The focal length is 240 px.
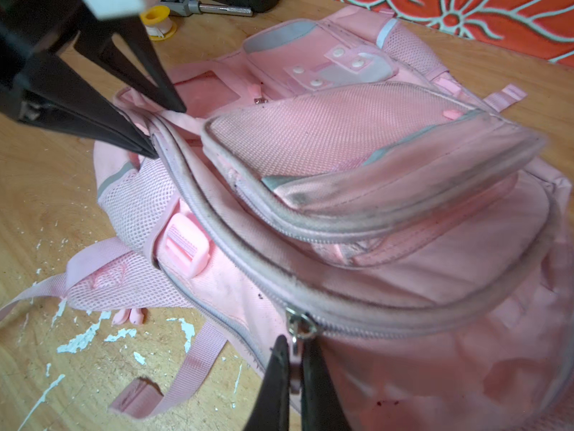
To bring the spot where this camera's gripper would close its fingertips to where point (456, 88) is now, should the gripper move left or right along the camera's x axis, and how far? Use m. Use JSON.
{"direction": "right", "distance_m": 0.195}

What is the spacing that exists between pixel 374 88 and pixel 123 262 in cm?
27.0

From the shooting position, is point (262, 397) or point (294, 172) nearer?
point (262, 397)

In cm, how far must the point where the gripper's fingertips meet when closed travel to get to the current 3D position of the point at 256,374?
15.1

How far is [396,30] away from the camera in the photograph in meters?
0.29

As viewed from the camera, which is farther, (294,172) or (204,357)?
(204,357)

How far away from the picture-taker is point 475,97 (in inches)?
10.80

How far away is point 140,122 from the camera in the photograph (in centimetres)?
16.8

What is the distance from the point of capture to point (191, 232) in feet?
0.51

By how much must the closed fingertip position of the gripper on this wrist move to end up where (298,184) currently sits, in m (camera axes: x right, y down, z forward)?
(0.003, -0.062, 0.022)

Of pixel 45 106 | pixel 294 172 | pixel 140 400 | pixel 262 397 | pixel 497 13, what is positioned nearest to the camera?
pixel 262 397

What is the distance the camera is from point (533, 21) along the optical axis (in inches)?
12.90

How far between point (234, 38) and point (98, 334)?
0.44 m

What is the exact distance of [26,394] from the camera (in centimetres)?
23.3

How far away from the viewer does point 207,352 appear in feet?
0.75

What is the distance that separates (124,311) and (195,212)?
20.3 centimetres

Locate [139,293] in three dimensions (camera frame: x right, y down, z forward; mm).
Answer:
(-134, 67, 228)

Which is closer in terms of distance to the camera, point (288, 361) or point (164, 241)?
point (288, 361)

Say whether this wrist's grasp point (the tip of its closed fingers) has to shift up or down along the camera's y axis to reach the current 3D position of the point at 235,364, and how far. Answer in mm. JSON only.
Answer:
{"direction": "down", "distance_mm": 77}

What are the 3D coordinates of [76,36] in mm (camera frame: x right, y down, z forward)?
(-152, -121, 176)

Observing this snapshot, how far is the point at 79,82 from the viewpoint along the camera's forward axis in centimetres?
13.5

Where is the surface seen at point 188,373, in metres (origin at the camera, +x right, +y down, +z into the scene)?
(-0.088, 0.132, 0.224)

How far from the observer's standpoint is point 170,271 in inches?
6.69

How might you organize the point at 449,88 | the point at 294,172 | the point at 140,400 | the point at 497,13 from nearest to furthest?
the point at 294,172 → the point at 140,400 → the point at 449,88 → the point at 497,13

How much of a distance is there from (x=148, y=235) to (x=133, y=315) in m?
0.12

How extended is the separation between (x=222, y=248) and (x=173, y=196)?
7.9 centimetres

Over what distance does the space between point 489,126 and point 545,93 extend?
0.889 ft
